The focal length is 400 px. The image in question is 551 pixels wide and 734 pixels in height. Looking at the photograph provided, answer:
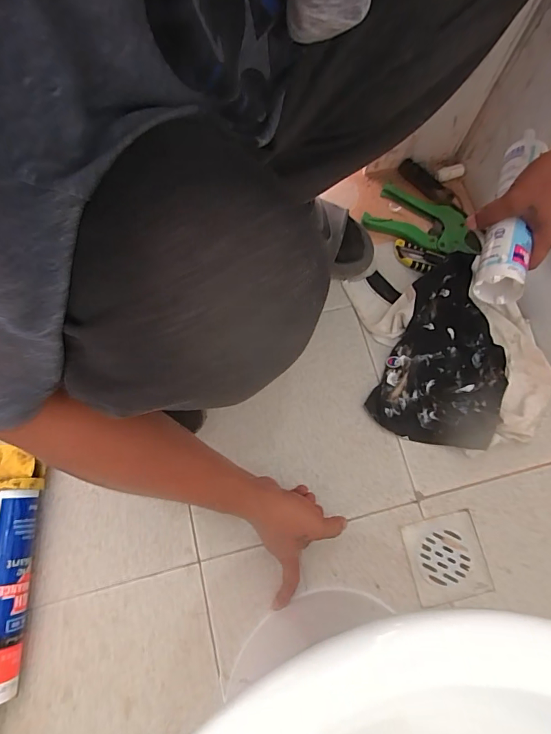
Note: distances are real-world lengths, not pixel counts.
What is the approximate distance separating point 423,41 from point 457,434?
0.434 meters

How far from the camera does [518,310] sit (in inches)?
23.21

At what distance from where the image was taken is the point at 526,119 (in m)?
0.543

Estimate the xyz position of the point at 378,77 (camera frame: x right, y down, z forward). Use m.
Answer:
(0.098, -0.271, 0.384)

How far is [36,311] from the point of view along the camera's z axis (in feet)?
0.699

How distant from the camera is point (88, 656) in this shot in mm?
472

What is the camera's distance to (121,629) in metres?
0.482

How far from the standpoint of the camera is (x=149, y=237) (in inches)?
7.34

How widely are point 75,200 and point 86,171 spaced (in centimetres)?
1.4

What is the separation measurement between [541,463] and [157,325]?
1.939ft

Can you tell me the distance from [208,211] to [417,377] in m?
0.469

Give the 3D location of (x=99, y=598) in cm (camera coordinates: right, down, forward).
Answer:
(-21.5, 28.4, 49.3)

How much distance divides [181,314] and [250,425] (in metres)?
0.397

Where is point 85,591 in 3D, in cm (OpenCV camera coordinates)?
(-23.0, 27.5, 49.2)

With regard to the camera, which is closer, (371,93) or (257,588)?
(371,93)

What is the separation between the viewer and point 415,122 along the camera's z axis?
1.505 feet

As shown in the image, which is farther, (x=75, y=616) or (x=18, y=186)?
(x=75, y=616)

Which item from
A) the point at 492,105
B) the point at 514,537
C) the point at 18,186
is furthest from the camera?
the point at 492,105

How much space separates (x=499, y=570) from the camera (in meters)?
0.510

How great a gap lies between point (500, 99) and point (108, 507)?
2.582ft

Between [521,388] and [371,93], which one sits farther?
[521,388]

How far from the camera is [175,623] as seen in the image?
486 millimetres

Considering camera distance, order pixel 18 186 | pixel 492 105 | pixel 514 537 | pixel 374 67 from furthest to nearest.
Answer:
pixel 492 105
pixel 514 537
pixel 374 67
pixel 18 186
